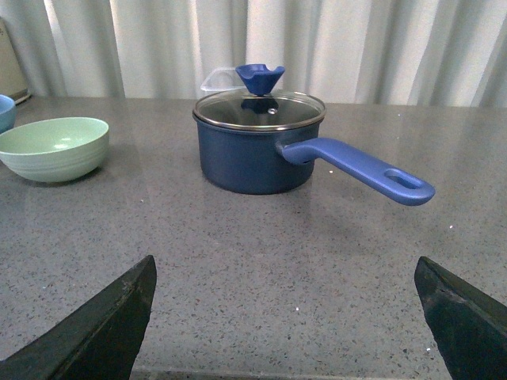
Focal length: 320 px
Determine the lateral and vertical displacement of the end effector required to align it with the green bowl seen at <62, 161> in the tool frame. Left: 23.9 cm / down: 8.5 cm.
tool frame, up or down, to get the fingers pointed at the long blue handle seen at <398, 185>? Down.
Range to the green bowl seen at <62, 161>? Around 37.6 cm.
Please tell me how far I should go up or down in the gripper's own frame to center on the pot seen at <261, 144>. Down: 6.0 cm.
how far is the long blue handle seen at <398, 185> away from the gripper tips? Around 15.9 cm.
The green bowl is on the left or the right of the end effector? Left.
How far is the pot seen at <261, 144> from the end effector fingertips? Around 26.5 cm.
